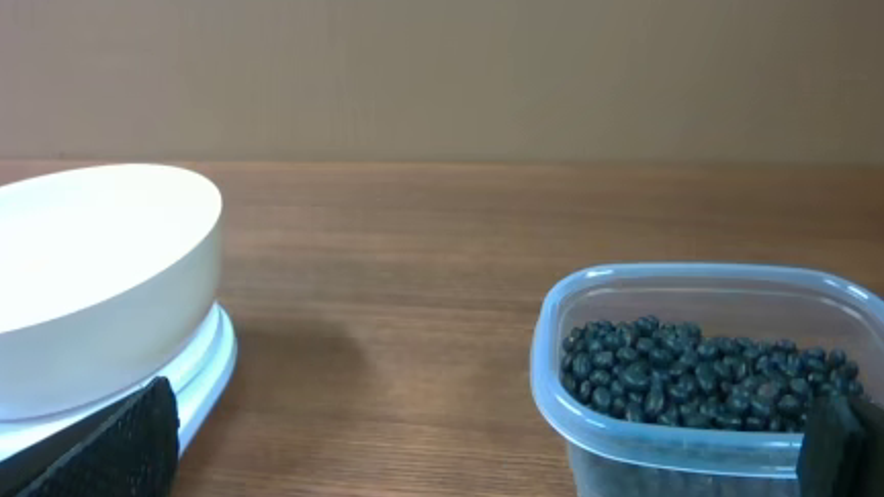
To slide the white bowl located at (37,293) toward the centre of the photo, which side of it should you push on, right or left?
Left
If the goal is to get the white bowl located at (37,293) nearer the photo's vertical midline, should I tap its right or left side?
Left
